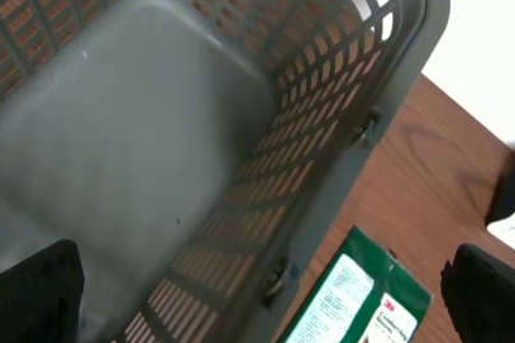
To centre the packet at <365, 305> in a zoomed-in view, which direction should the view window pan, left or right? -> Right.
Assuming x increases rightward, does the packet at <365, 305> have a larger x-coordinate than the image's centre pixel? -> Yes.
